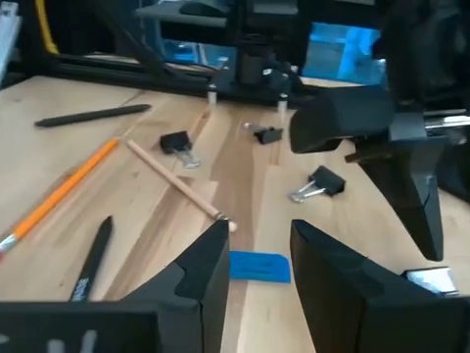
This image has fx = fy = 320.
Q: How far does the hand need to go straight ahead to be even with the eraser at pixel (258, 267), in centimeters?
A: 8.9cm
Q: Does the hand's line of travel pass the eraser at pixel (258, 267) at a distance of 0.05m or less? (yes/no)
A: no
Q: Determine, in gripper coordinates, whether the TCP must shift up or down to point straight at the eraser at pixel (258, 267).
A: down
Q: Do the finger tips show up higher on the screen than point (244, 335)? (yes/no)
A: yes
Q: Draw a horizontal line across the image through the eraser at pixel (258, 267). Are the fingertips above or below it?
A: above
